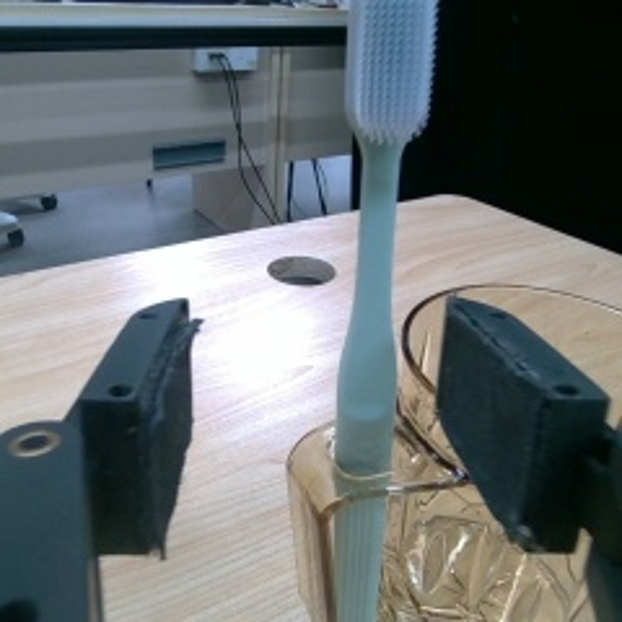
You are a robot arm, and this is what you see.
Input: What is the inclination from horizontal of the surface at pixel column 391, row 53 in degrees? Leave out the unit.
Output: 80
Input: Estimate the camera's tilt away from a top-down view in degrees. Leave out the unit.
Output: 60
